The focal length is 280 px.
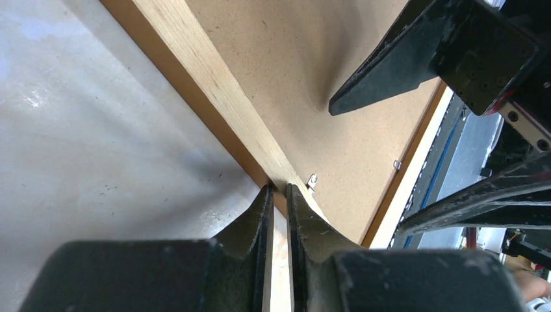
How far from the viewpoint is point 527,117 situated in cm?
14.4

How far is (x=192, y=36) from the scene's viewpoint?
0.094 meters

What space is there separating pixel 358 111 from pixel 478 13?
91 millimetres

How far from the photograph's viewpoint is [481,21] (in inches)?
5.57

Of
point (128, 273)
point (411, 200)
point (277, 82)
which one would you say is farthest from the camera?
point (411, 200)

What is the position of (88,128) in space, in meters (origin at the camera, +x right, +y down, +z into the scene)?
(-0.065, -0.009, 0.094)

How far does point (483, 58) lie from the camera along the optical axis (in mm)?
147

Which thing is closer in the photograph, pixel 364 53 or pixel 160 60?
pixel 160 60

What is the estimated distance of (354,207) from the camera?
0.241 metres

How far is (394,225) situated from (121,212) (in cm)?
31.6

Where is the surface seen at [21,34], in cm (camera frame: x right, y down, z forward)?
(-7.2, -3.4, 7.8)

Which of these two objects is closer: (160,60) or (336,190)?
(160,60)

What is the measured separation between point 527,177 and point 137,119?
0.147 m

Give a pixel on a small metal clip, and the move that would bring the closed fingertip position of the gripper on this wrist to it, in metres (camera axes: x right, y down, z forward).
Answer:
(312,179), offset (0.021, -0.004, 0.035)

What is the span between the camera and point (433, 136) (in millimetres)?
405

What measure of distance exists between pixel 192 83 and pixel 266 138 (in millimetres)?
42

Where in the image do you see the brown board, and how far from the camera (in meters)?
(292,78), 0.152 meters

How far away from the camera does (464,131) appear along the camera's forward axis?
1.794ft

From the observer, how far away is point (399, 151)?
0.959ft
